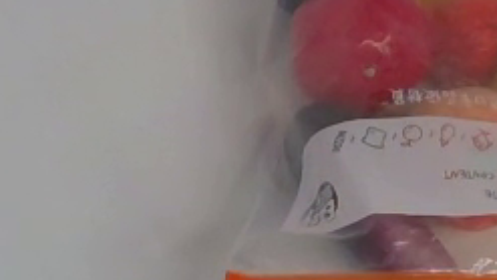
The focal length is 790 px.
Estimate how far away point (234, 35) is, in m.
0.48
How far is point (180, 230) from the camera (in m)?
0.42
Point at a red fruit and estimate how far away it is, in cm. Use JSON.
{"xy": [363, 33], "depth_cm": 40.0}
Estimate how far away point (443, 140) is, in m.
0.36
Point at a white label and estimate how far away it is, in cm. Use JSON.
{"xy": [411, 164], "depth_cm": 35.3}
